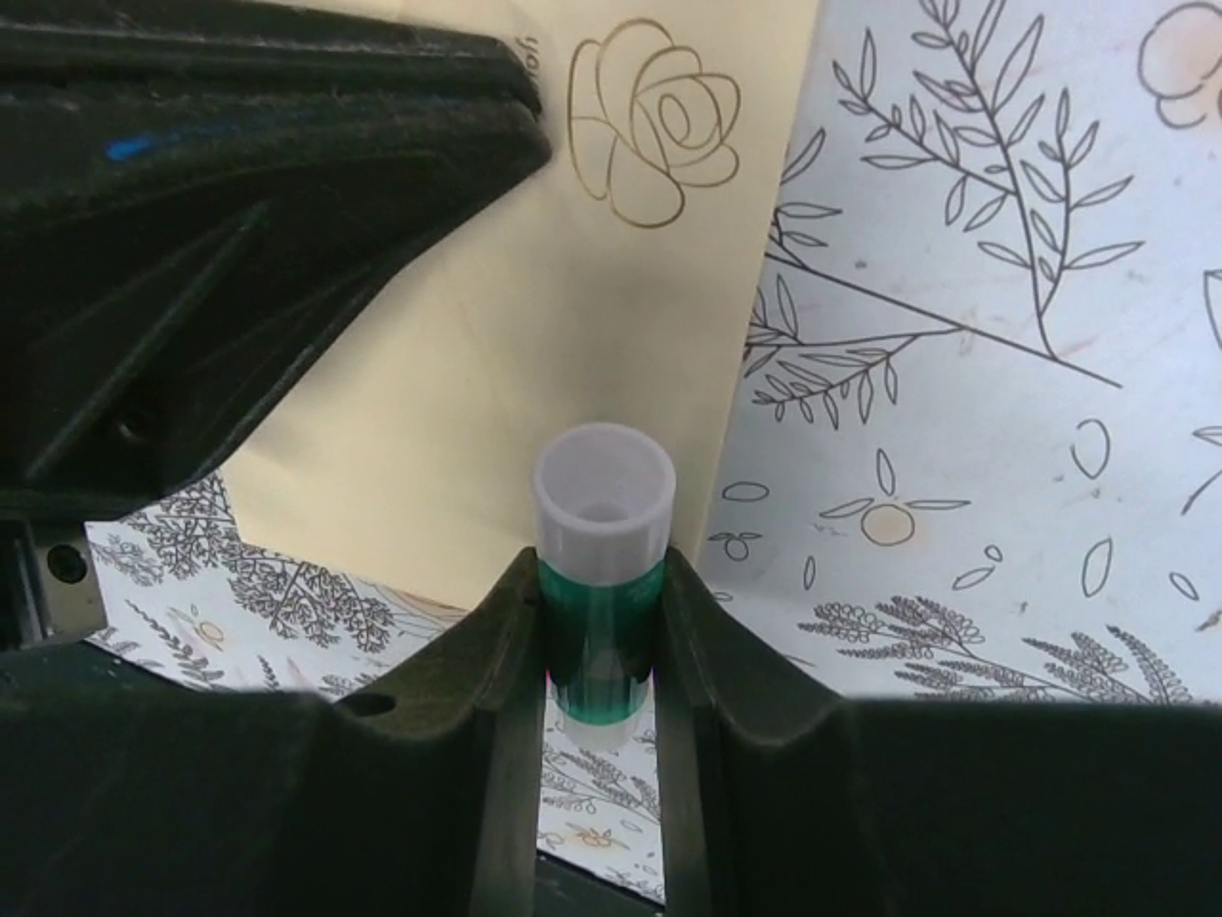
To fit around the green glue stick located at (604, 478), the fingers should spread 0.7 inches.
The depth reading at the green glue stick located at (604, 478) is 4.0 inches.
